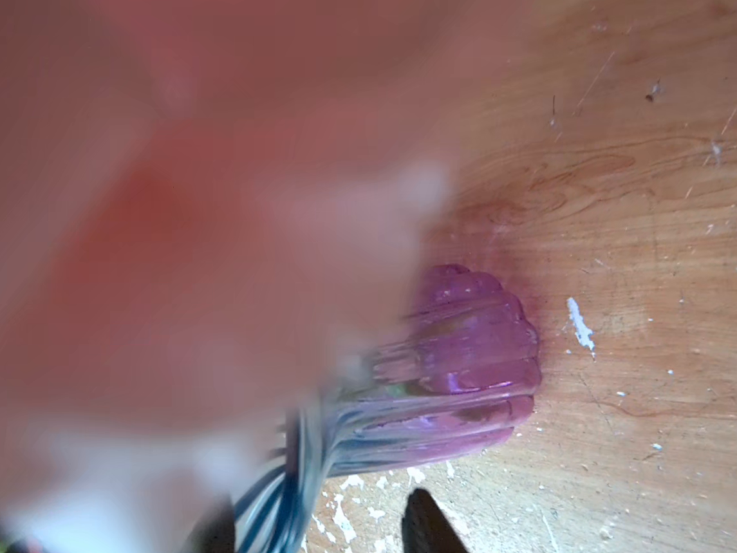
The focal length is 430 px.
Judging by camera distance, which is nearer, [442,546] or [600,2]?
[442,546]

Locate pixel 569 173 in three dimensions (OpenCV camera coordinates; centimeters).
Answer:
(11.9, -5.8, 27.3)

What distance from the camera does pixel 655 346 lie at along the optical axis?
24.7 cm

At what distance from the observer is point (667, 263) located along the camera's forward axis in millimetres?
246

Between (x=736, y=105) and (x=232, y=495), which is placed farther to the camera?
(x=736, y=105)

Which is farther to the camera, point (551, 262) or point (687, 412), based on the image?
point (551, 262)

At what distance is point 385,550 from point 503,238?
225mm

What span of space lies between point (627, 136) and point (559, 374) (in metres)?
0.13

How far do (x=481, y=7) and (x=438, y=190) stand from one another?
0.12m

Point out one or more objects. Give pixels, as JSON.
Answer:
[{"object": "blurred pink bloom", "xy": [55, 160]}]

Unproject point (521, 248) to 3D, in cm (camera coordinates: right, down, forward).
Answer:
(9.4, -1.7, 28.5)

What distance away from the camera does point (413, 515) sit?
9.1 centimetres

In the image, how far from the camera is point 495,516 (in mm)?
284

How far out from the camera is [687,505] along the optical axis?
0.24m

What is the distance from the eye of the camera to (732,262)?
0.23 meters

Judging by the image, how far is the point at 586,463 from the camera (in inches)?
10.25

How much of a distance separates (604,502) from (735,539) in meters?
0.05

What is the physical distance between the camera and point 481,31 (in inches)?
12.13
